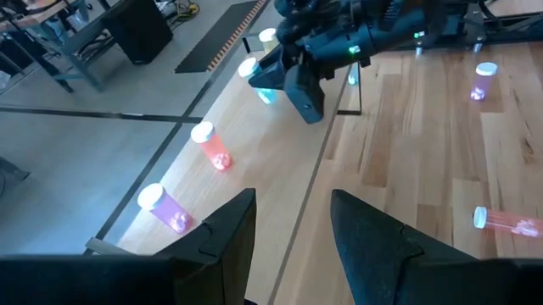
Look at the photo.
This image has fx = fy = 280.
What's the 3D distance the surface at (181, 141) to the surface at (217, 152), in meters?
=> Roughly 1.79 meters.
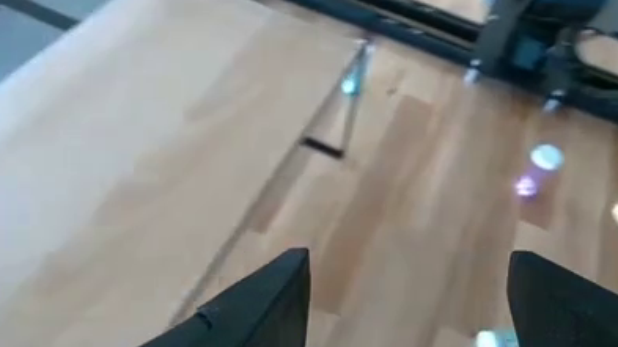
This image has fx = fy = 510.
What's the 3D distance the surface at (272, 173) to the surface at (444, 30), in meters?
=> Roughly 0.43 meters.
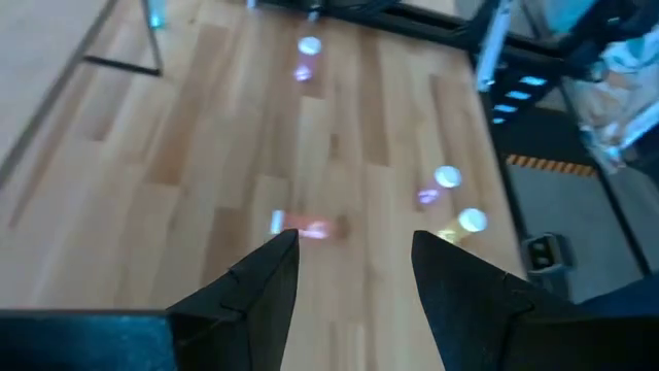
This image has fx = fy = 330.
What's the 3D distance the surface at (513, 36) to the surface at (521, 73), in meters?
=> Roughly 0.08 meters.
